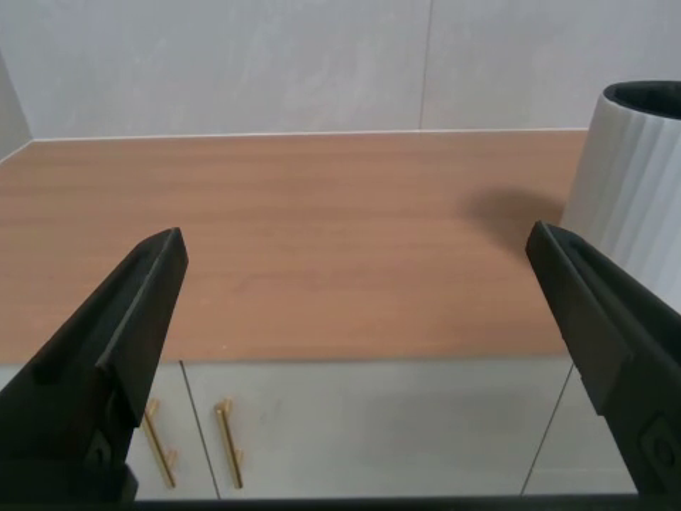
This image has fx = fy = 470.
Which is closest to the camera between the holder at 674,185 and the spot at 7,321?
The holder at 674,185.

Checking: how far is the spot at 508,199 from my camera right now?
68.7 cm.

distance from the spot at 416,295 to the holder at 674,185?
24.6 cm.

